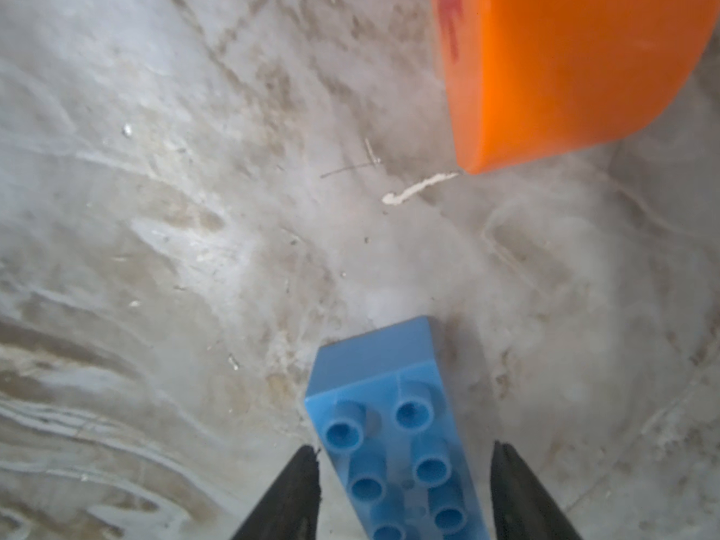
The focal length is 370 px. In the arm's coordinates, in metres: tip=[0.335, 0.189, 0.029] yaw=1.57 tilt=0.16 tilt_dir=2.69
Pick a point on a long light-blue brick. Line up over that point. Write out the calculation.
Long light-blue brick: pixel (394, 459)
Where the gripper would land: (410, 463)
Gap right in the image ≈ -0.004 m
Gap up in the image ≈ 0.006 m
Image right, in the arm's axes = (cos(yaw), sin(yaw)) = (cos(1.57), sin(1.57)) = (0.001, 1.000)
Image up, in the arm's axes = (-sin(yaw), cos(yaw)) = (-1.000, 0.001)
Move = gap right · image right + gap up · image up = -0.004 · (0.001, 1.000) + 0.006 · (-1.000, 0.001) = (-0.006, -0.004) m
Target = tip + move = (0.335, 0.189) + (-0.006, -0.004) = (0.329, 0.185) m
Distance to move = √((-0.006)² + (-0.004)²) = 0.007 m
Lined up to begin with (within 0.02 m)? 0.007 < 0.02, so yes
